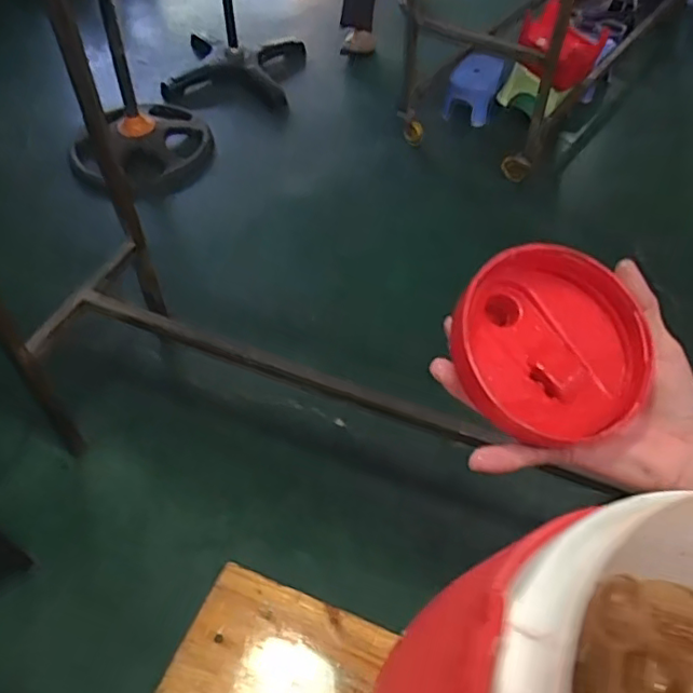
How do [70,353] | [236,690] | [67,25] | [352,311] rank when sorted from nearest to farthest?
[236,690], [67,25], [70,353], [352,311]

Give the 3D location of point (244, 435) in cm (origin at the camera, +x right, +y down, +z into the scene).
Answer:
(-23.6, 20.6, 148.5)

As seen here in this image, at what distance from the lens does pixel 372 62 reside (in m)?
2.61

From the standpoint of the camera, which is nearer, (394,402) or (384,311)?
(394,402)

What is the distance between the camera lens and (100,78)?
8.325 ft

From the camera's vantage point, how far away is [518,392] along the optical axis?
1.133 ft

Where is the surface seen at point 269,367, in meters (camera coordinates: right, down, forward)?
(-0.148, 0.040, 1.230)

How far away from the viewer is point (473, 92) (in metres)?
2.29

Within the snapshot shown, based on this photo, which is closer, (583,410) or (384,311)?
(583,410)

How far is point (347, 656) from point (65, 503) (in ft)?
3.31

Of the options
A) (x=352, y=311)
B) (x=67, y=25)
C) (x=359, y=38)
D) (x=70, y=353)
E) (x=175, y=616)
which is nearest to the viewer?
(x=67, y=25)

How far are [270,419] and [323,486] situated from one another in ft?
0.64

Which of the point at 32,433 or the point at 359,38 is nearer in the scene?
the point at 32,433

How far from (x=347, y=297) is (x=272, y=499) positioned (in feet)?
2.13

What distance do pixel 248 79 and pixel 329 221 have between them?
2.830 ft

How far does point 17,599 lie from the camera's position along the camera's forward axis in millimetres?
1258

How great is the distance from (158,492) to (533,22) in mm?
1783

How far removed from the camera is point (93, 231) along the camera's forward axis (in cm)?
214.9

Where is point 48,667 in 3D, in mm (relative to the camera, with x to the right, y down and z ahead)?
(-568, 611, 1221)

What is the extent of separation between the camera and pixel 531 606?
0.14 meters

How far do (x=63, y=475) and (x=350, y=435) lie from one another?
65.7cm

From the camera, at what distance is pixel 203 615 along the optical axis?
65.6 cm

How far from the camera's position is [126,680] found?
1.26m
